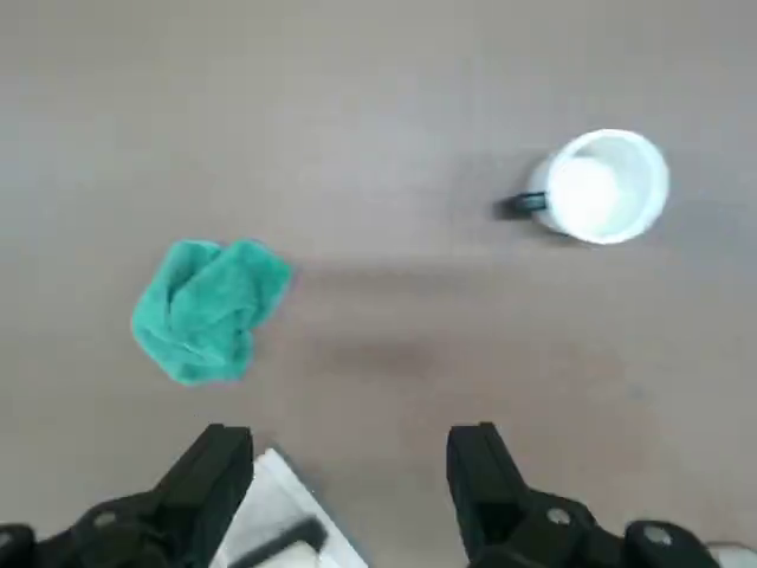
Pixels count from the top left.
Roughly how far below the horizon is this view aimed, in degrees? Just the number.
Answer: 80
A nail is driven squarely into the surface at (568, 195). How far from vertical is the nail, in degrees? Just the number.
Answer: 3
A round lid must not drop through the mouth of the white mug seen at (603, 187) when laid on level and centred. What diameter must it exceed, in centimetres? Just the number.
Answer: 8.6
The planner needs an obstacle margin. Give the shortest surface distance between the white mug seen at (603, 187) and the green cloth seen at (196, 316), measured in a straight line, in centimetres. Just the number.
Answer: 23.1
